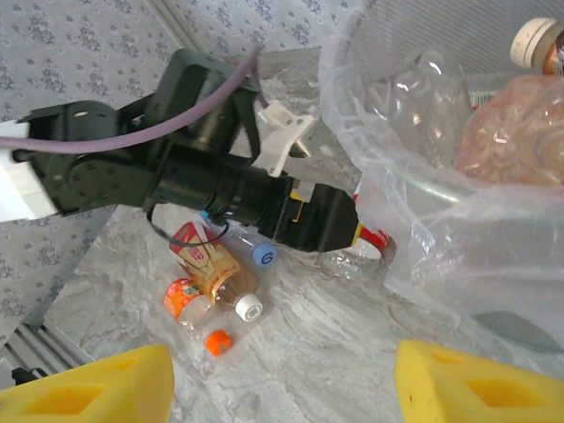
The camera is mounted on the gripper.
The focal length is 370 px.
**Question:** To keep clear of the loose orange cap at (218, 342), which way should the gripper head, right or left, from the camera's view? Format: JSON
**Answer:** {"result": "right"}

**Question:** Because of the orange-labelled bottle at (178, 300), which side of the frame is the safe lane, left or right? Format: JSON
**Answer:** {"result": "right"}

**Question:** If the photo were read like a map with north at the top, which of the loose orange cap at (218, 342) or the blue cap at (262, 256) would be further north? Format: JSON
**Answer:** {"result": "the blue cap"}

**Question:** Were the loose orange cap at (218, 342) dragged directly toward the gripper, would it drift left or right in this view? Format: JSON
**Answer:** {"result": "right"}

